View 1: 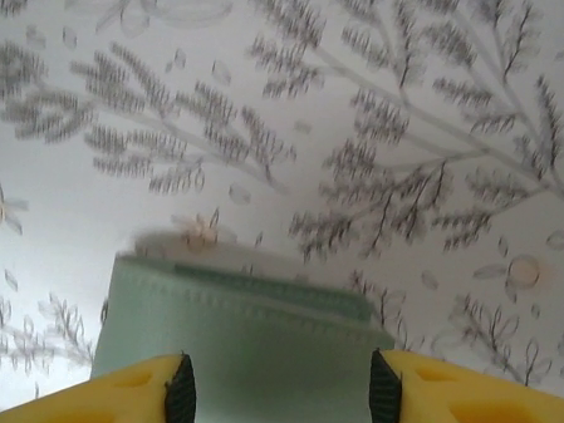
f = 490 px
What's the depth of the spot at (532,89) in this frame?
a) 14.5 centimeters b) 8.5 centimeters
a

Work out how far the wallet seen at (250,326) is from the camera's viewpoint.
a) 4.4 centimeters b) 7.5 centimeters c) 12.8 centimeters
c

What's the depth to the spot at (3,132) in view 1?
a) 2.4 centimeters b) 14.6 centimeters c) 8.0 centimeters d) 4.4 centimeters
b

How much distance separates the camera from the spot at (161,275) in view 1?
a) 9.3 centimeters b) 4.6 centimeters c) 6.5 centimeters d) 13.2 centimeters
d

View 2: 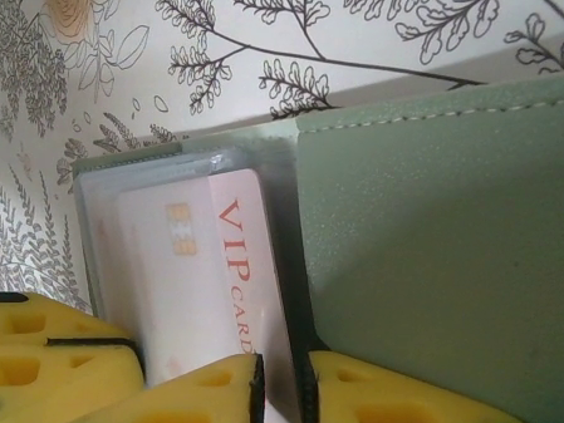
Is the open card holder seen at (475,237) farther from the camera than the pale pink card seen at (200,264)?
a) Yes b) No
b

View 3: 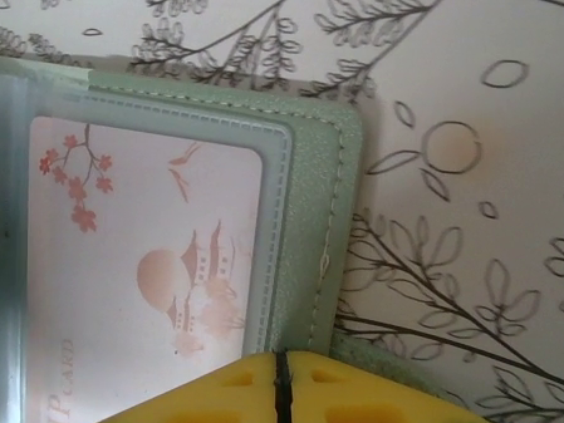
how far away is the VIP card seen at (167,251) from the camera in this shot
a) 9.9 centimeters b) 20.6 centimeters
a

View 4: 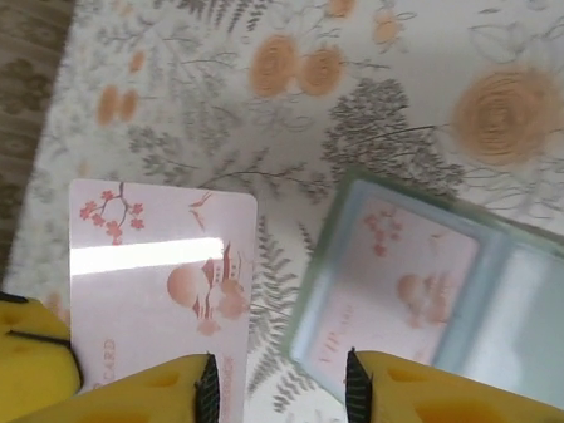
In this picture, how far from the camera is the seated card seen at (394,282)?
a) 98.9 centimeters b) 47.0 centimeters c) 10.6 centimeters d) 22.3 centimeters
d

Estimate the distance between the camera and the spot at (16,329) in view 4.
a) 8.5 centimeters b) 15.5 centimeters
b

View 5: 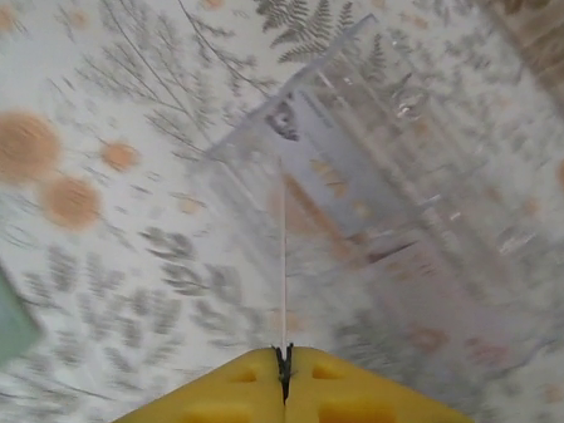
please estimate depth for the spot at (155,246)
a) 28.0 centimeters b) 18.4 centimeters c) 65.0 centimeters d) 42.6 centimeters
a

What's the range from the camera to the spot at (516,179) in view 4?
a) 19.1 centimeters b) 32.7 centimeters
a

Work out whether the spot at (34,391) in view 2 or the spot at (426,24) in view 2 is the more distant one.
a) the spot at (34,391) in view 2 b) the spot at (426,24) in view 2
a

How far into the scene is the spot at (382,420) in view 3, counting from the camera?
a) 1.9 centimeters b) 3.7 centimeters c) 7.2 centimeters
c

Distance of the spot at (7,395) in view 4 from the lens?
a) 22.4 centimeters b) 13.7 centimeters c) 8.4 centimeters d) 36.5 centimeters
b

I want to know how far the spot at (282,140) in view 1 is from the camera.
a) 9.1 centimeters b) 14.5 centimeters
b

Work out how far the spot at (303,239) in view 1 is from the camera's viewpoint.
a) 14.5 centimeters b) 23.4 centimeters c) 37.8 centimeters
a

